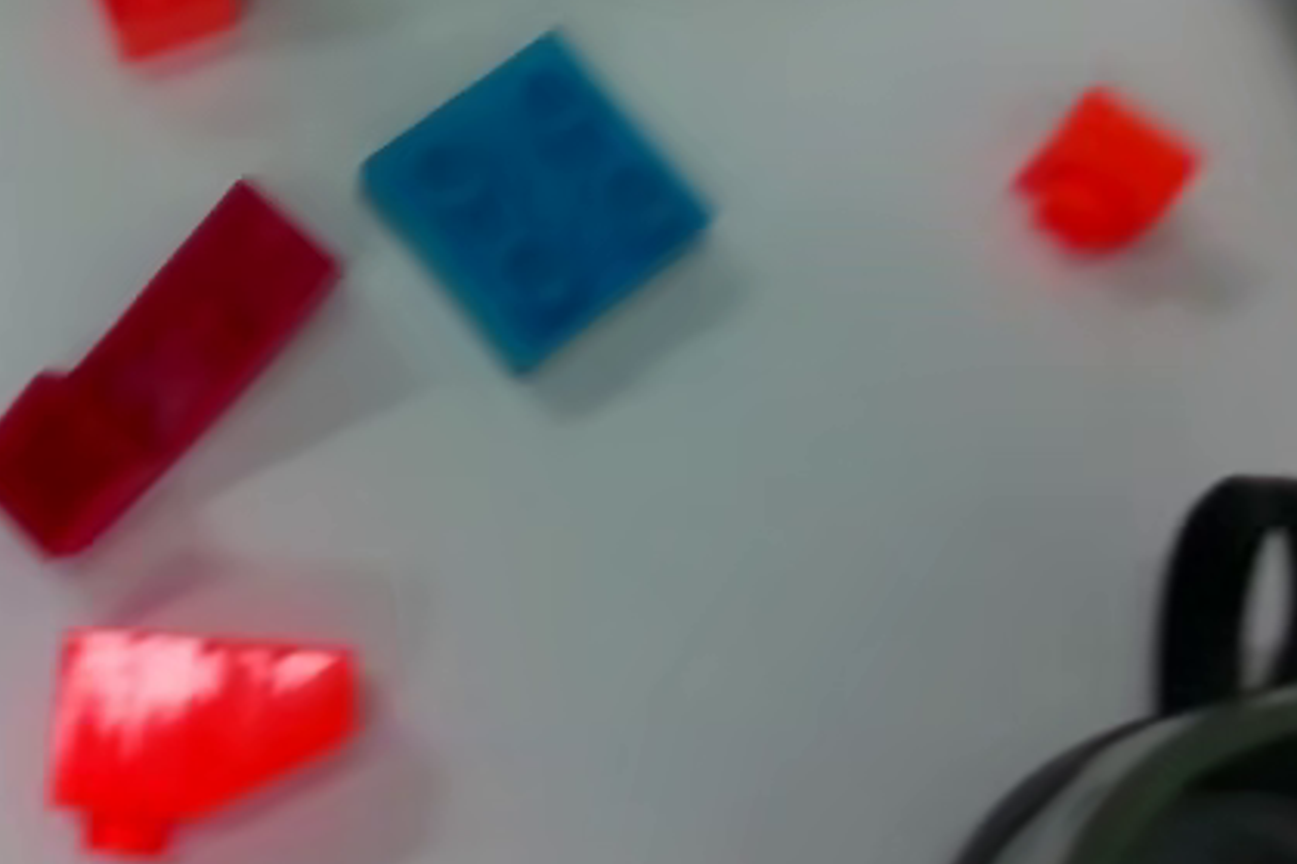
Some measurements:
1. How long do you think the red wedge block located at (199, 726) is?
1.1 inches
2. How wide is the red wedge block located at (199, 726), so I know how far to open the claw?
0.8 inches
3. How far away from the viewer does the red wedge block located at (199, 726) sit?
8.1 inches
